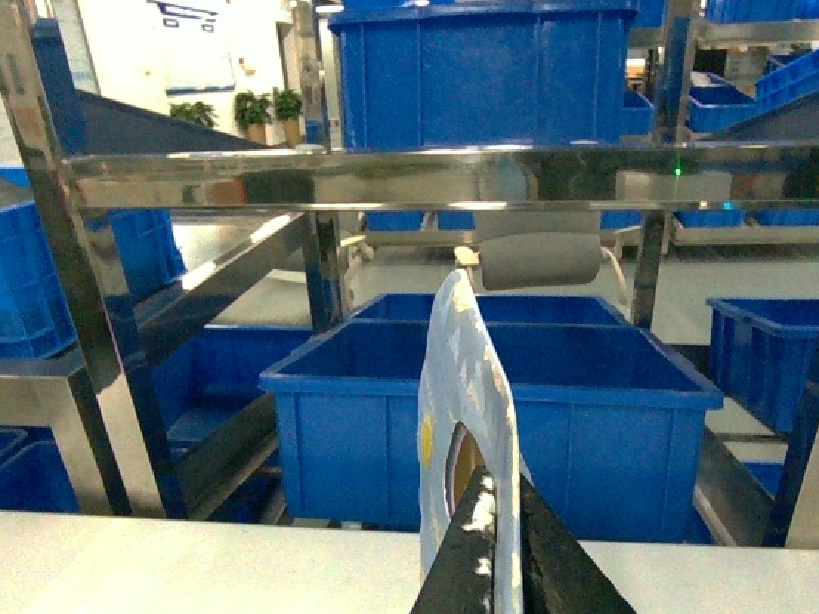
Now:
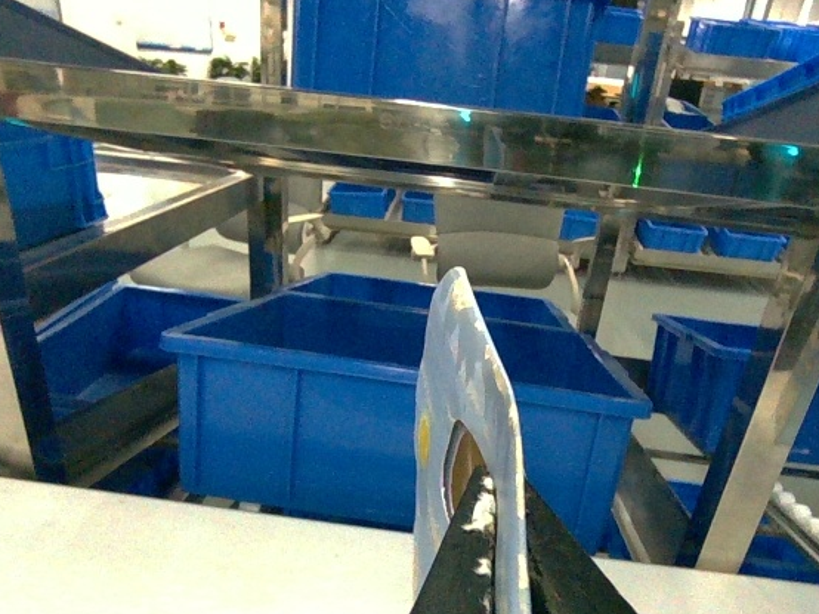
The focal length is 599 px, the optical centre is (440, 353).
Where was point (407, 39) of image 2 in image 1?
[449, 75]
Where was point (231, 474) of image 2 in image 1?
[333, 497]
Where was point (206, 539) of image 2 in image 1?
[324, 558]
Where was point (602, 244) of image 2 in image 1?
[648, 234]
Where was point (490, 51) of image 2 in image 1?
[528, 76]
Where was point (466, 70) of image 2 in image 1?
[508, 96]
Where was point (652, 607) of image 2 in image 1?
[747, 588]
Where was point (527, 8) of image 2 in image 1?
[559, 32]
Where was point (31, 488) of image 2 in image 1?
[165, 526]
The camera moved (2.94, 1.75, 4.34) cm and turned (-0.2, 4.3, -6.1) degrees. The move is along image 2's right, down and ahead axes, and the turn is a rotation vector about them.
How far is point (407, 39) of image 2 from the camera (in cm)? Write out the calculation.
In image 1: (449, 75)
Lens distortion: small
Corrected for the turn = (449, 75) rotated by (0.2, -4.3, 6.1) degrees = (434, 73)
Disparity in y = 73 - 39 = 34 px
Pixels from centre = 73 - 353 = -280 px
Depth = (focal length · move down - pixels from centre · move ahead) / disparity = (599 · 1.75 - (-280) · 4.34) / 34 = (1048.25 - (-1215.2)) / 34 = 2263.45 / 34 = 66.6 cm
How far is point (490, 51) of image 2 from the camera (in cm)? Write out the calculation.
In image 1: (528, 76)
Lens distortion: small
Corrected for the turn = (528, 76) rotated by (0.2, -4.3, 6.1) degrees = (511, 85)
Disparity in y = 85 - 51 = 34 px
Pixels from centre = 85 - 353 = -268 px
Depth = (focal length · move down - pixels from centre · move ahead) / disparity = (599 · 1.75 - (-268) · 4.34) / 34 = (1048.25 - (-1163.12)) / 34 = 2211.37 / 34 = 65.0 cm
